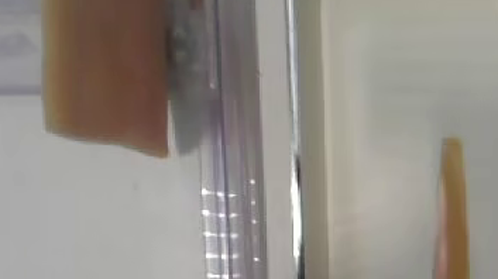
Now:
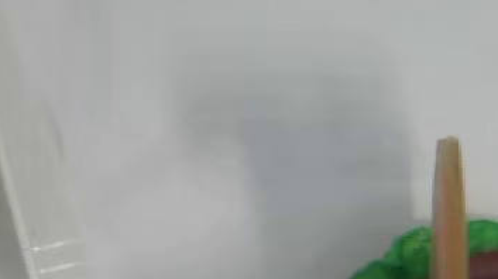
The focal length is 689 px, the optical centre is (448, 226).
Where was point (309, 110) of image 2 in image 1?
out of view
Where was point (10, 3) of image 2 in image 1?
[363, 241]
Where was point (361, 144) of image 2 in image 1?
out of view
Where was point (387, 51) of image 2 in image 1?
out of view
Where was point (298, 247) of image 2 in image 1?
out of view
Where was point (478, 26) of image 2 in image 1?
out of view
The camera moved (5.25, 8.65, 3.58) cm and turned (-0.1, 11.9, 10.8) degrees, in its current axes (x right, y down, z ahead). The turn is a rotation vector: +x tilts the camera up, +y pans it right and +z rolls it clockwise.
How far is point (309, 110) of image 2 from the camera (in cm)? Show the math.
Same point in image 1: out of view, so can't triangulate
Depth ~ 25.1 cm
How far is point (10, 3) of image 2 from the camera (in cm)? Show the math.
Same point in image 1: (363, 241)
Lens distortion: small
Without the rotation = (363, 241) rotated by (0.1, -11.9, -10.8) degrees = (217, 271)
Shift in y = 271 - 3 = 268 px
Pixels from centre = 271 - 226 = 45 px
Depth = (focal length * move down - pixels from centre * move ahead) / shift = (689 * 8.65 - 45 * 3.58) / 268 = (5959.85 - 161.1) / 268 = 5798.75 / 268 = 21.6 cm
